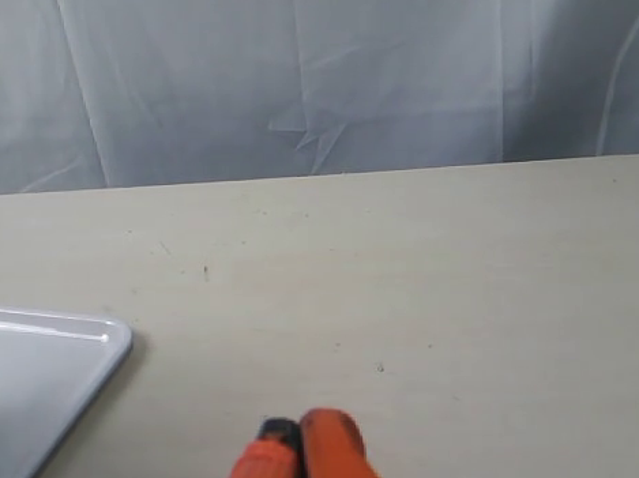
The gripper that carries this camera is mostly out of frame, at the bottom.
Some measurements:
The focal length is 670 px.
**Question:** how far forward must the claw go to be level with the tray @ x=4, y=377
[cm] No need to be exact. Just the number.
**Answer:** 27

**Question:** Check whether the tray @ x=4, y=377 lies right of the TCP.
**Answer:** no

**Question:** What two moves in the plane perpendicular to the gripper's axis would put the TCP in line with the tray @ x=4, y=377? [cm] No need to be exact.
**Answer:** left 18, down 12

